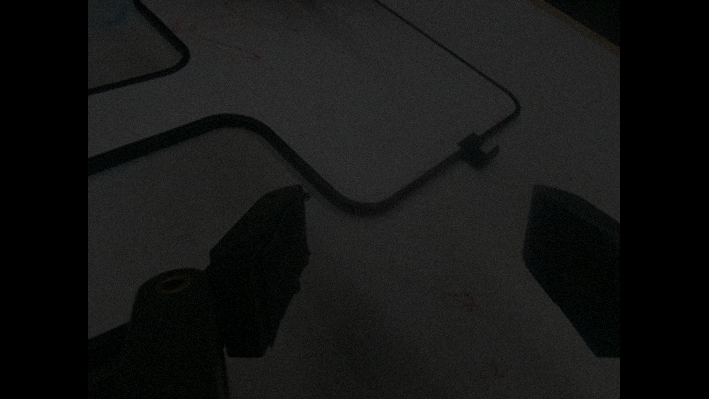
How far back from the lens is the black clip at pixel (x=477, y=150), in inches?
approx. 7.5 inches

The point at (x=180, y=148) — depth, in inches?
approx. 6.3 inches

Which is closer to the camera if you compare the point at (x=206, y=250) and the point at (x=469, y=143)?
the point at (x=206, y=250)

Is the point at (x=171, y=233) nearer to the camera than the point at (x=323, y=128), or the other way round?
the point at (x=171, y=233)

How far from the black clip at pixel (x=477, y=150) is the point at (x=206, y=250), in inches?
approx. 5.5 inches

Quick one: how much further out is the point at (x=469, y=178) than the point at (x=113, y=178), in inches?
approx. 1.5 inches

